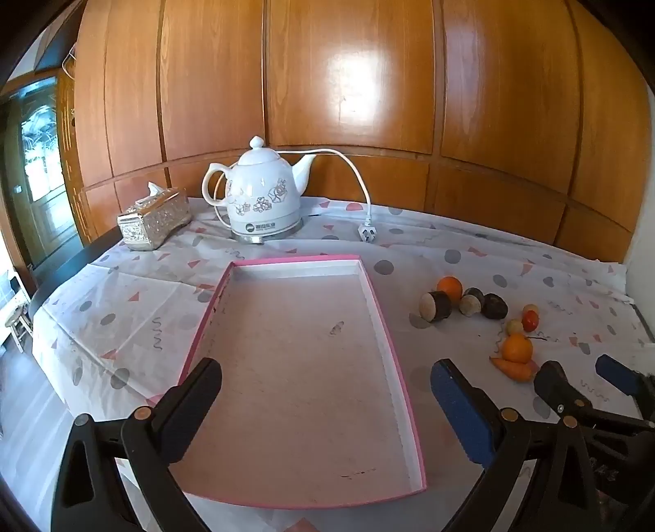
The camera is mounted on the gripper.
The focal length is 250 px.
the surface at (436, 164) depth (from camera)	18.1 in.
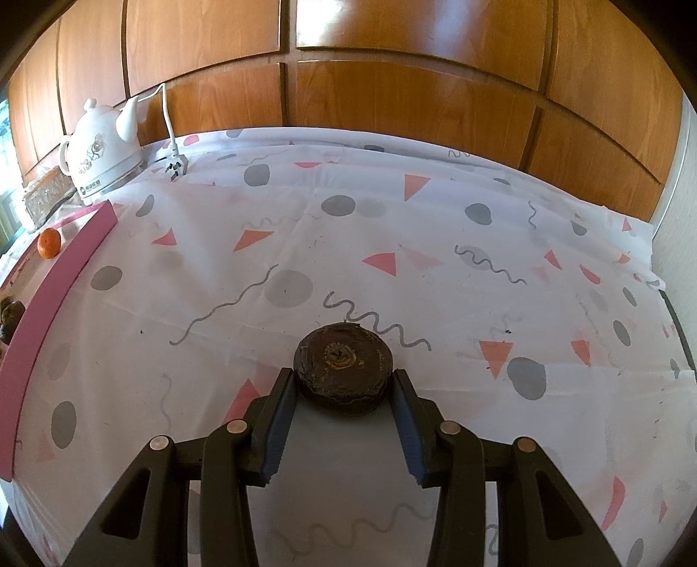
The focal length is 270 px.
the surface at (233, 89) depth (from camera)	11.9 in.
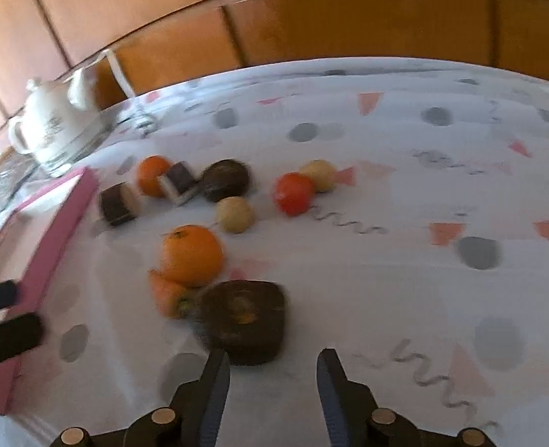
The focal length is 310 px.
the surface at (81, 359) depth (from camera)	6.5 in.
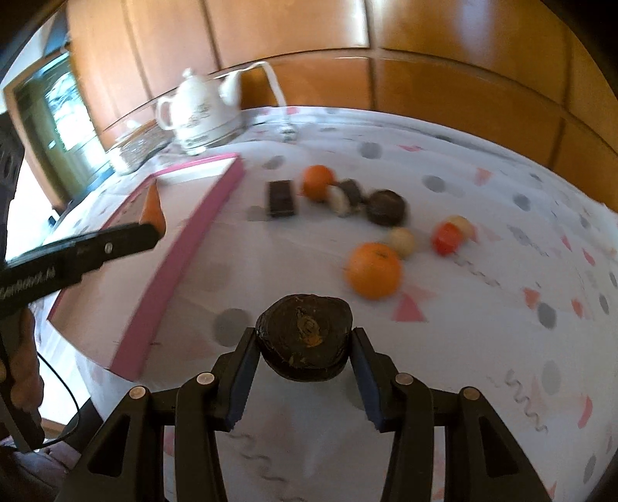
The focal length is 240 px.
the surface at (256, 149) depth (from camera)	13.1 in.
